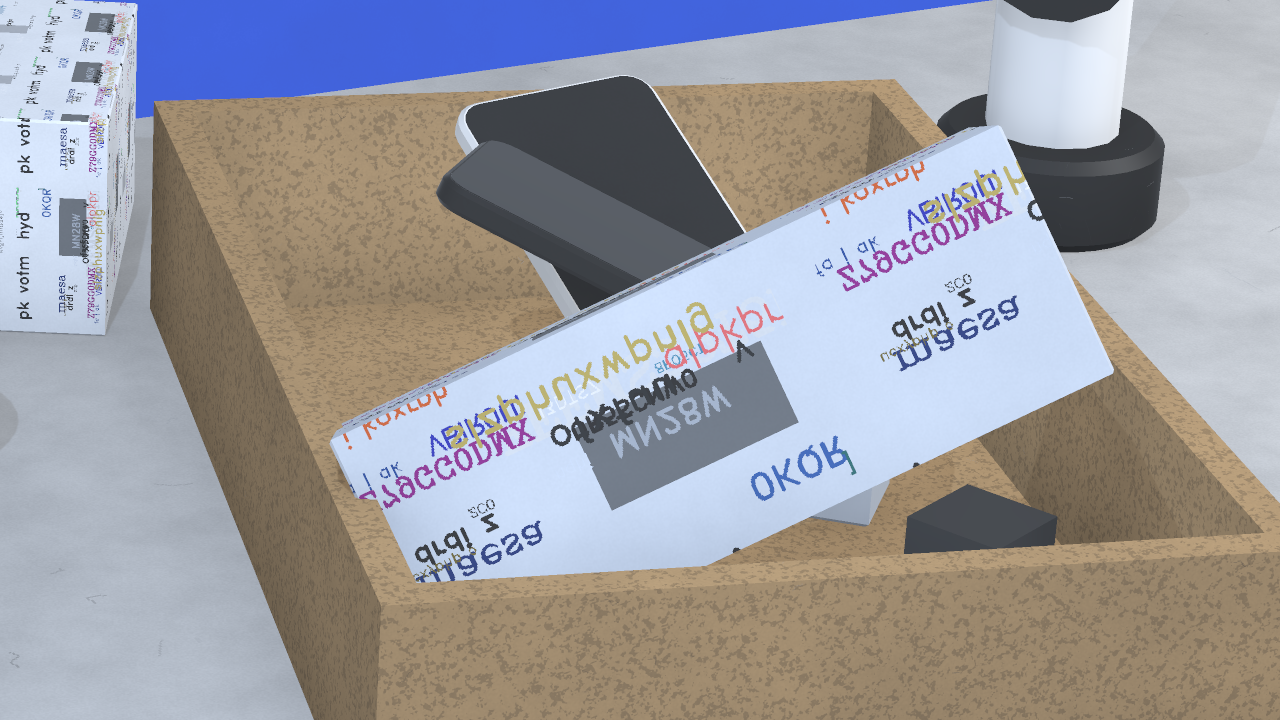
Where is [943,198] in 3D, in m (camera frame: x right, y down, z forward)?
(0.082, -0.044, 1.168)

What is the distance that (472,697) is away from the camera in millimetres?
1125

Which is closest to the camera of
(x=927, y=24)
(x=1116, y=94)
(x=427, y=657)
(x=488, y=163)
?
(x=427, y=657)

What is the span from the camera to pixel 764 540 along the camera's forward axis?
1326mm

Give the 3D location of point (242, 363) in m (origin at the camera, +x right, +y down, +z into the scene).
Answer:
(-0.119, 0.001, 1.296)

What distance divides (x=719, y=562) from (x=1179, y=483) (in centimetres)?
15.0

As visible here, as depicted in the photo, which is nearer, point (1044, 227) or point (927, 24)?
point (1044, 227)

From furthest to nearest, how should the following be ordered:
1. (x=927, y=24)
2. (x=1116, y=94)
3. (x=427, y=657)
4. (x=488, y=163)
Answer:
1. (x=927, y=24)
2. (x=1116, y=94)
3. (x=488, y=163)
4. (x=427, y=657)

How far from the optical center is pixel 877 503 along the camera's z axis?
1.35m

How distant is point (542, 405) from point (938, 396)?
0.11 meters

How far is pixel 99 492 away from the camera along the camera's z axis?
1336 mm

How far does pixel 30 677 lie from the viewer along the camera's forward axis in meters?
1.22

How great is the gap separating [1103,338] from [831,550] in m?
0.10

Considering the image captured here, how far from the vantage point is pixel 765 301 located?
3.831 feet

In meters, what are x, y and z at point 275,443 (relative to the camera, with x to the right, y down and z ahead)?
(-0.105, 0.024, 1.248)

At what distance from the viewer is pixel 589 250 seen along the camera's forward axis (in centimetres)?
129.0

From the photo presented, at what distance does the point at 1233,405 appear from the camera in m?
1.45

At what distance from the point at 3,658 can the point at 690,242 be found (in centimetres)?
26.0

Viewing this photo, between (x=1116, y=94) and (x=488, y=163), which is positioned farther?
(x=1116, y=94)

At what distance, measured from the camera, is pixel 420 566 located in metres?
1.17

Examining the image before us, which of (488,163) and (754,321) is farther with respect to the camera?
(488,163)

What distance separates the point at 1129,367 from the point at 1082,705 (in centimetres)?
14.4

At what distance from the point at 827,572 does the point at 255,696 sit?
0.589ft
